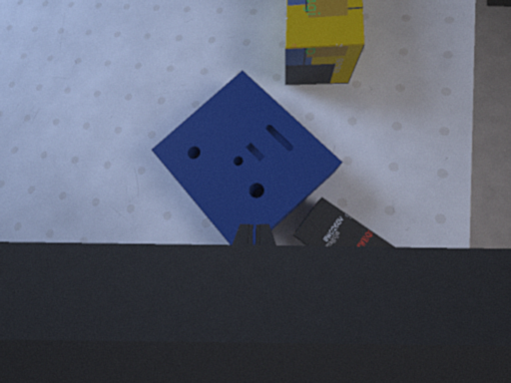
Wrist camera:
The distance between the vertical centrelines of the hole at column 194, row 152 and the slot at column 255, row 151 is 53 millimetres.
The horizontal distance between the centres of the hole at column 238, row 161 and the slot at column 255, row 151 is 16 millimetres.
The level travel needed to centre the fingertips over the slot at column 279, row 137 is 84 millimetres.
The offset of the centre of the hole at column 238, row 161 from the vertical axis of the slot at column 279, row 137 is 40 millimetres.
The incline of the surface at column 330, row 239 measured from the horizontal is 0 deg.
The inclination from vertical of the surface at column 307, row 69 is 0 deg.
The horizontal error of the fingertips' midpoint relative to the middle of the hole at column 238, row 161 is 68 millimetres.
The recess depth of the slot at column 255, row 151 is 4 millimetres.
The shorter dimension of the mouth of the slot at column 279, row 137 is 6 millimetres.
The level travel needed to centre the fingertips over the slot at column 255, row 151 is 72 millimetres.
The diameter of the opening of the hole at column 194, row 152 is 12 millimetres.
